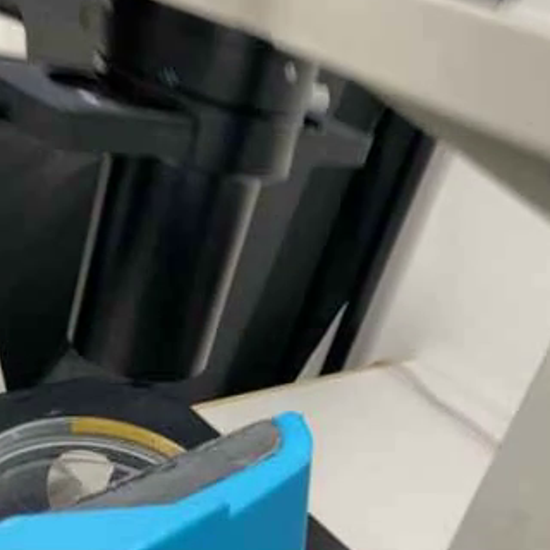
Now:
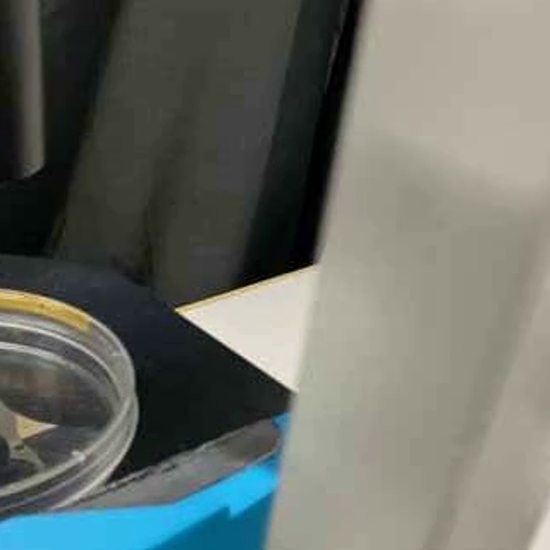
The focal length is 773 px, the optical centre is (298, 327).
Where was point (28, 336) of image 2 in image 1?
[132, 458]
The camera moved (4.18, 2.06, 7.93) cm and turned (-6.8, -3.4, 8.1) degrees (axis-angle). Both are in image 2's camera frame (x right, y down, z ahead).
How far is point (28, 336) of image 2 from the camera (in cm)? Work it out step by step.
In image 1: (132, 458)
Lens distortion: small
Corrected for the turn = (132, 458) rotated by (6.8, 3.4, -8.1) degrees = (195, 383)
Parallax in x = 195 - 28 = 167 px
Pixels from centre = 195 - 298 = -103 px
Depth = (focal length * move right - pixels from centre * move ahead) / parallax = (773 * 4.18 - (-103) * 7.93) / 167 = (3231.14 - (-816.79)) / 167 = 4047.93 / 167 = 24.2 cm
